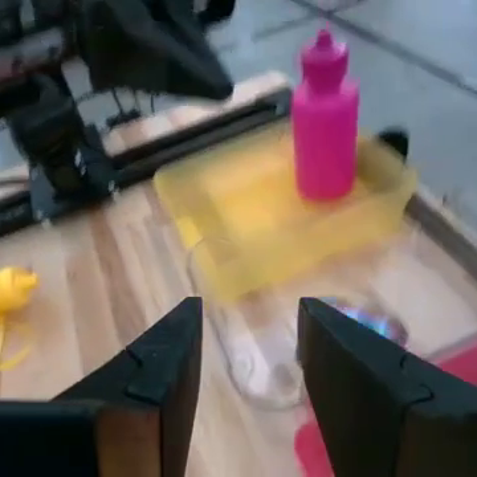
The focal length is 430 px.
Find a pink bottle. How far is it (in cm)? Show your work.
Position in the image: (325, 98)
Opposite edges: (325, 29), (325, 199)
Size in pixels = 199 - 29 = 170 px
True size ≈ 19.1 cm
Depth = focal length * true size / size in pixels = 430 * 19.1 / 170 = 48.3 cm
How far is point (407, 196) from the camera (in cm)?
45.4
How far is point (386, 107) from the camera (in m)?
2.164
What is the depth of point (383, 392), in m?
0.063
